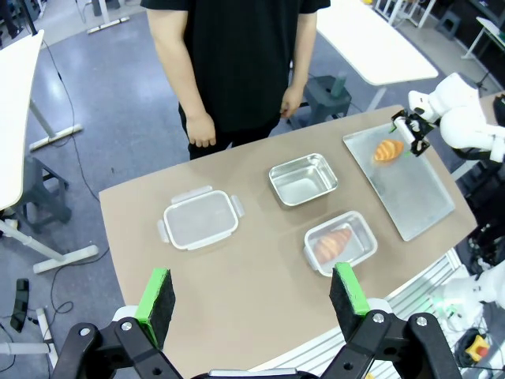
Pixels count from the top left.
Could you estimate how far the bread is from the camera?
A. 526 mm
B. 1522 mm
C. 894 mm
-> C
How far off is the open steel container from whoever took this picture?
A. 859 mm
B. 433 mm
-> A
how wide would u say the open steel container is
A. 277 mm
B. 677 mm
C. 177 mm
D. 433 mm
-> C
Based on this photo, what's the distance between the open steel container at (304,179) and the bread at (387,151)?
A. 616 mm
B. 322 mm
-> B
